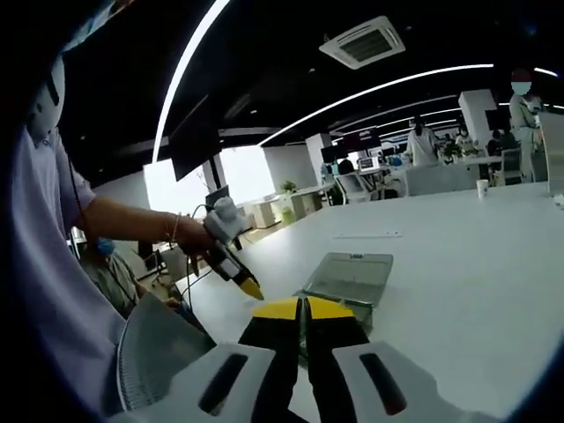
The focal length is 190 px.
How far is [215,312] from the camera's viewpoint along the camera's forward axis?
413mm

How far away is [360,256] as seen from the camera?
38.0cm

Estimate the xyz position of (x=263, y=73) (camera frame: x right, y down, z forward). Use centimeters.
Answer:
(-51.2, -228.7, 236.2)

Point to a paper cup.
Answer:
[483,186]

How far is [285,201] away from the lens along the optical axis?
180.03 inches

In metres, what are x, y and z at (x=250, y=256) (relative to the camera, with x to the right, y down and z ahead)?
(-0.202, 0.194, 0.809)

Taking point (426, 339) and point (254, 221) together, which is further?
point (254, 221)

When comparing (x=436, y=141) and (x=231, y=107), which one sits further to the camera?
(x=231, y=107)

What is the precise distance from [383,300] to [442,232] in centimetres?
35.9

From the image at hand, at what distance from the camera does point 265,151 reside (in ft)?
17.685

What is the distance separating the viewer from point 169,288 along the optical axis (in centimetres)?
231.1

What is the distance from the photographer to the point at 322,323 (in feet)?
0.260

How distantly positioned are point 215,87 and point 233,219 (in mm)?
3133

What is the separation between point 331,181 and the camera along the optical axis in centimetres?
471.7

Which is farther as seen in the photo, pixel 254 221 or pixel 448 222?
pixel 254 221

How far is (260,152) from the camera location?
5504mm

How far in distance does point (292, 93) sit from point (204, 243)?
3918mm

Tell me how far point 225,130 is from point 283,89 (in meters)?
1.880
